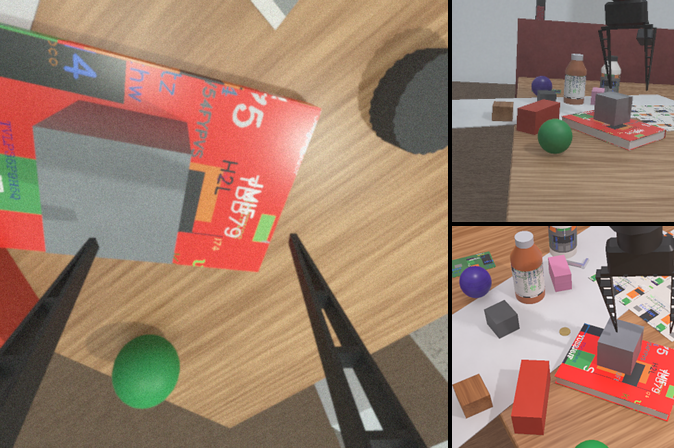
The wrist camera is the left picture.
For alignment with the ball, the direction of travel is left.
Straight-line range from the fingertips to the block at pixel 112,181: 4 centimeters.
